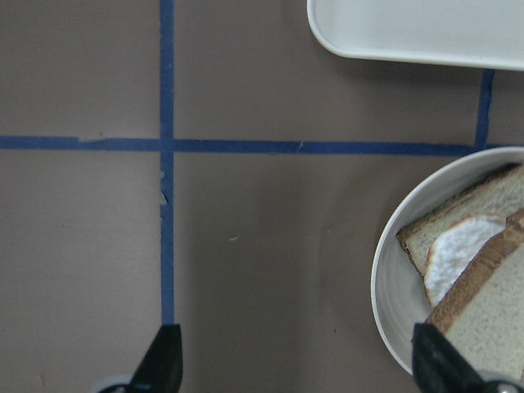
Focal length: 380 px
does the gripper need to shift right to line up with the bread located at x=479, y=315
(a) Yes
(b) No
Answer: (a)
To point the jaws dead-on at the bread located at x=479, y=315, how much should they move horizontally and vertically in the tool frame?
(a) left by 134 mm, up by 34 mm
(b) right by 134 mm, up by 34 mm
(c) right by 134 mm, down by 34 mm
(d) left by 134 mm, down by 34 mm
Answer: (c)
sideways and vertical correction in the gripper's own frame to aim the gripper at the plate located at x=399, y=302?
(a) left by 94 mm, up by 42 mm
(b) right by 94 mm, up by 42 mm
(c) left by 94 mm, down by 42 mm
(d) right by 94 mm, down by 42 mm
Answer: (d)
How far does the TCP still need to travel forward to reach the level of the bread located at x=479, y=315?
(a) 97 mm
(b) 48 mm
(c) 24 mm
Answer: (a)
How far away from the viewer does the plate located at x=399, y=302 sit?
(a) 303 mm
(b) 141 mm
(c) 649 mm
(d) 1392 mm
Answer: (a)
